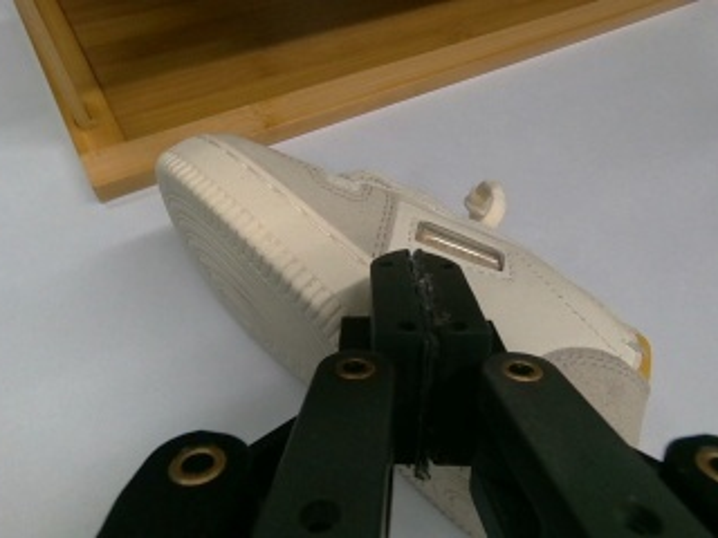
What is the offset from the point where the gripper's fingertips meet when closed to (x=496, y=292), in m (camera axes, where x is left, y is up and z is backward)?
(-0.025, 0.001, -0.019)

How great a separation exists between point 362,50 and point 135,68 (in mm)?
119

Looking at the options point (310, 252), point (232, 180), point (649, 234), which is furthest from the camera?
point (649, 234)

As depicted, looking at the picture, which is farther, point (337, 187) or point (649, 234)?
point (649, 234)

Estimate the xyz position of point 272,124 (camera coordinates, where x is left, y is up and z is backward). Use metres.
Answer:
(0.040, 0.067, -0.227)

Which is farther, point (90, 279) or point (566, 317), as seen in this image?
point (90, 279)

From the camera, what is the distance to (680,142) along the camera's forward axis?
25.9cm

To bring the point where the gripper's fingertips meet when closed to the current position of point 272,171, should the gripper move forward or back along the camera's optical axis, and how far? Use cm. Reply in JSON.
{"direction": "forward", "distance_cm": 3.6}

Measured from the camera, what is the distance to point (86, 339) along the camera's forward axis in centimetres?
17.4

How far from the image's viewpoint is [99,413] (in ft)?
0.527

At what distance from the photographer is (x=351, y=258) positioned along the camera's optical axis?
0.121 m

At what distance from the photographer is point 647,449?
0.549ft

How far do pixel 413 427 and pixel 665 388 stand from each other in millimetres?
147

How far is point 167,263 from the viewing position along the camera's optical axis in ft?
0.633

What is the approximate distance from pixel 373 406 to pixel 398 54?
250mm

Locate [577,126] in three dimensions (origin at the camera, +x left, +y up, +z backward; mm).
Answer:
(-118, 77, -259)

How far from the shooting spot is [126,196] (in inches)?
8.25

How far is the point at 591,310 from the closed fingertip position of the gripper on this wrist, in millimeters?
59

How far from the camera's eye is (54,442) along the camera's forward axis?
0.155 metres

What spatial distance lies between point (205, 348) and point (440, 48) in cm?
21.3

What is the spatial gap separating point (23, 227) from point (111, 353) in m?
0.071

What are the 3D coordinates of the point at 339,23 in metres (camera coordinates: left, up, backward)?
(0.011, 0.143, -0.283)

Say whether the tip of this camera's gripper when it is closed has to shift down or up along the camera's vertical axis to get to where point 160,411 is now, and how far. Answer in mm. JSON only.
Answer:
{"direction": "down", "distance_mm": 40}

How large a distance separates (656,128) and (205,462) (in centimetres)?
29.2

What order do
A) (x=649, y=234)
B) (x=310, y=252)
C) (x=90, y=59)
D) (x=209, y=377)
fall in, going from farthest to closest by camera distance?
(x=90, y=59) > (x=649, y=234) > (x=209, y=377) > (x=310, y=252)

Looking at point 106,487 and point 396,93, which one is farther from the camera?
point 396,93

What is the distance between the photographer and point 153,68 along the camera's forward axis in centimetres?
24.8
